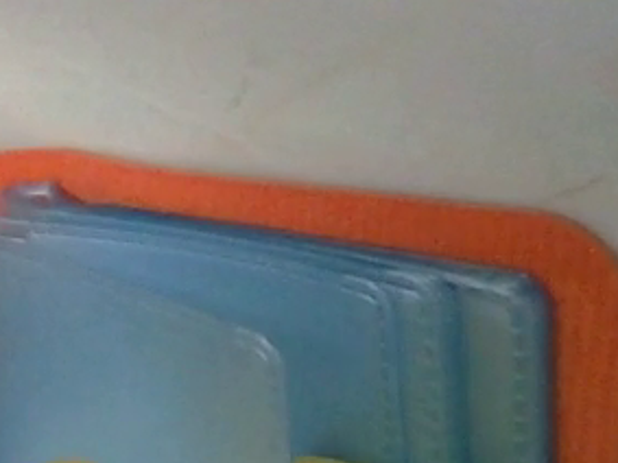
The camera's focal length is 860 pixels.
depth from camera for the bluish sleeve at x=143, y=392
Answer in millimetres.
Looking through the camera, the bluish sleeve at x=143, y=392 is about 109 millimetres away.

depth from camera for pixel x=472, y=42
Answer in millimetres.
From the lens, pixel x=472, y=42 is about 73 millimetres away.

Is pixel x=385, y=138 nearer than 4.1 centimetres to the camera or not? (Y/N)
N

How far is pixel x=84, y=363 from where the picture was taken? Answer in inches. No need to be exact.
From the viewpoint of this photo, pixel x=84, y=363 is 4 inches away.

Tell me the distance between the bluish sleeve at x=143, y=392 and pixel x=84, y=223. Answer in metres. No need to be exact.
Measured point to point, the bluish sleeve at x=143, y=392 and pixel x=84, y=223 are 0.02 metres apart.

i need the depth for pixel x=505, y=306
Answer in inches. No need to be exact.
The camera sees pixel x=505, y=306 at a depth of 3 inches.

